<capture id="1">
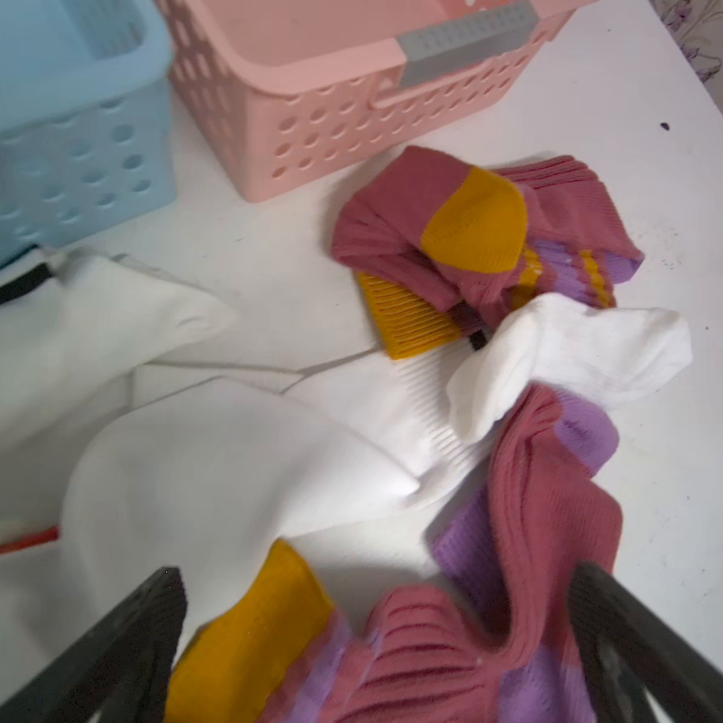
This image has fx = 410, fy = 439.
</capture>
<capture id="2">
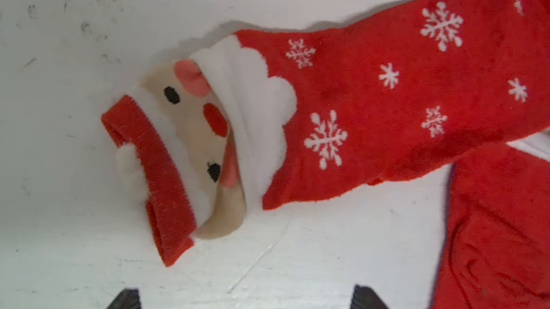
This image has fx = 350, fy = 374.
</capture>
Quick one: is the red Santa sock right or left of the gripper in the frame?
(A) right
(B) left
(A)
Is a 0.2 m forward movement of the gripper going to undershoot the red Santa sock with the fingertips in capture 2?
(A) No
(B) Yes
(A)
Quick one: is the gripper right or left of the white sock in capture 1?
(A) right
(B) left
(B)
